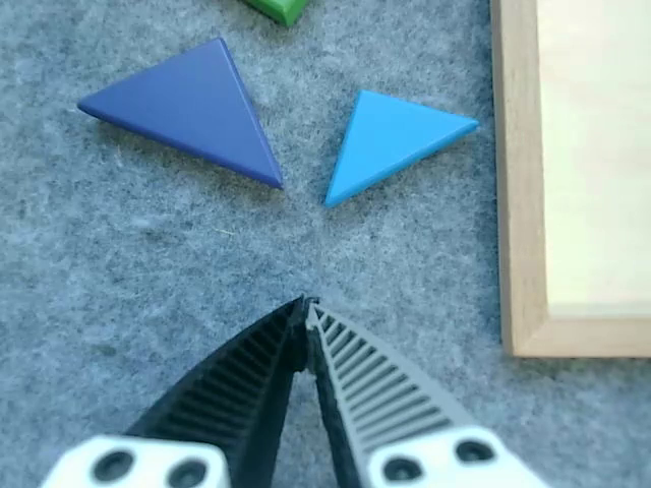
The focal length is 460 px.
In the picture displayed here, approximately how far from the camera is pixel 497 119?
0.129 metres

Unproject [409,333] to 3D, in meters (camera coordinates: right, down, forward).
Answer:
(0.024, 0.026, 0.130)

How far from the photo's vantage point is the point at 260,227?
13.6 centimetres

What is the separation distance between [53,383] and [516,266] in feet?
0.447

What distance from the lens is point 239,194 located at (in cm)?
13.7

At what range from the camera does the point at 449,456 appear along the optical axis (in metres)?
0.071

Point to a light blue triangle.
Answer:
(387, 139)

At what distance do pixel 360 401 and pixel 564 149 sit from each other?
0.303 ft

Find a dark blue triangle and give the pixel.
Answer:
(192, 107)

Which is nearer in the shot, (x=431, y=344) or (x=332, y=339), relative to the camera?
(x=332, y=339)

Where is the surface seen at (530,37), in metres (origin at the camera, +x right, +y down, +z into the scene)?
(0.056, -0.056, 0.126)

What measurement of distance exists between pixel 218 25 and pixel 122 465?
12.3 cm

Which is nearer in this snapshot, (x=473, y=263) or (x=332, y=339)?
(x=332, y=339)

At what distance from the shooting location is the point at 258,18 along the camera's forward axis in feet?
0.462

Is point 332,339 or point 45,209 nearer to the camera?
point 332,339

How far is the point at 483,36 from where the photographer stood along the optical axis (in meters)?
0.135

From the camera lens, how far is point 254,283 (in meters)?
0.135

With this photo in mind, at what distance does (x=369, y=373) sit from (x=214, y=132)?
7.9 centimetres

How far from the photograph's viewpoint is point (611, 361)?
12.6 cm
